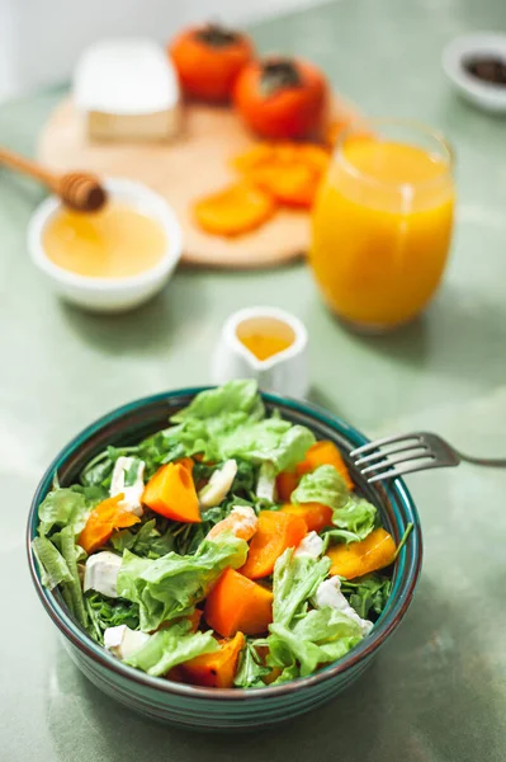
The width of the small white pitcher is 4.9cm.
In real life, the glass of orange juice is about 11.7cm long.
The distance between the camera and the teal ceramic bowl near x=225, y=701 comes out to 55.2cm.
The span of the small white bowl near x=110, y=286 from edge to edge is 8.2cm.
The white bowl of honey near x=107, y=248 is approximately 8.8cm in width.
